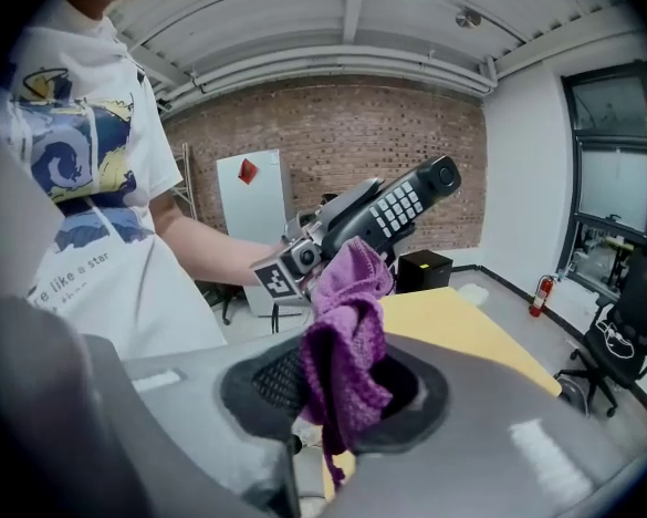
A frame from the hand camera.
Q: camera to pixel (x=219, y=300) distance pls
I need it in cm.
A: 193.5
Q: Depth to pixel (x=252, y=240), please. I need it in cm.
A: 136.2
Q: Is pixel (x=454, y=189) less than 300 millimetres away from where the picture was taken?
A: Yes
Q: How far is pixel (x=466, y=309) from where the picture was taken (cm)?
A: 51.9
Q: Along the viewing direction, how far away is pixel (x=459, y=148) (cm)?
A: 145.2
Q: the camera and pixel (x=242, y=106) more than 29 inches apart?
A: Yes
